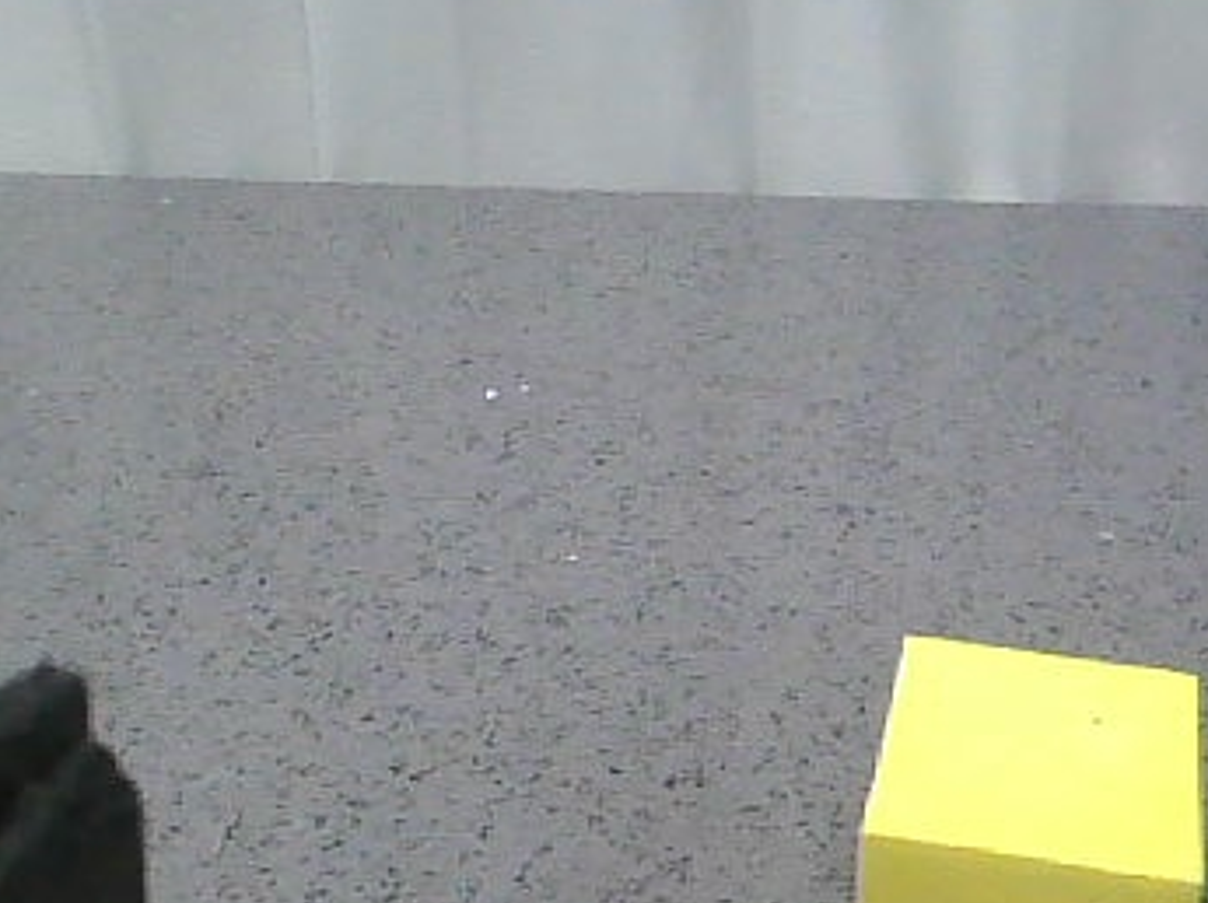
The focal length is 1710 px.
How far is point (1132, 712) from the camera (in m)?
0.334
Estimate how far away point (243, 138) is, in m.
0.728
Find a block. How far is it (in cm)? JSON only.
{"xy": [1034, 806], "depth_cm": 31.1}
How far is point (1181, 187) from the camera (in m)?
0.723
